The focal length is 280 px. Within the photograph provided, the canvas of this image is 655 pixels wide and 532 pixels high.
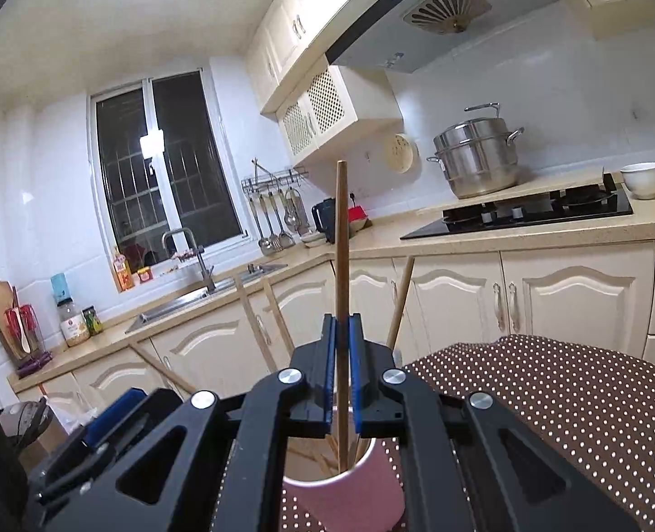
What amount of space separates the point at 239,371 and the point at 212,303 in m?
0.30

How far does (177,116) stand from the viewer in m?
1.49

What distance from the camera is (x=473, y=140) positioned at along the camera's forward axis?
71.7 cm

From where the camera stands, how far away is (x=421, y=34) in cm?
76.6

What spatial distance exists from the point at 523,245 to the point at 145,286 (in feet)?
5.71

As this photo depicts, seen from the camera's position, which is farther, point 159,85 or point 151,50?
point 159,85

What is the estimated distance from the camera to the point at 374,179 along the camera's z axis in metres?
1.65

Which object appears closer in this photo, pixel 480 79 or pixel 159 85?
pixel 480 79

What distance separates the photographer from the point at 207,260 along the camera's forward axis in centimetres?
158.3

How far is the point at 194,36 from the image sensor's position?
1.22 m

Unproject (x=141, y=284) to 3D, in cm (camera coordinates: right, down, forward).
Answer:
(-109.4, 12.1, 137.5)

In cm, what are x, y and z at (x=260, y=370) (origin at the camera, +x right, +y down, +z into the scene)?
(-28.9, 44.4, 111.1)

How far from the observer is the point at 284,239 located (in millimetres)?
1761

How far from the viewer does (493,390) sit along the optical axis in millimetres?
271

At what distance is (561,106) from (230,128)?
1826mm

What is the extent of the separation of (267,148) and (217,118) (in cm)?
42.2

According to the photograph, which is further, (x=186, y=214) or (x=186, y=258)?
(x=186, y=214)

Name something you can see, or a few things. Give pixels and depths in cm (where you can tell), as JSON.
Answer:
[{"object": "steel pot", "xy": [477, 157], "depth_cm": 73.8}, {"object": "pink cup", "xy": [354, 502]}, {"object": "black hob", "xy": [523, 214], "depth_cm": 59.2}, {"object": "white bowl", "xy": [643, 180]}]
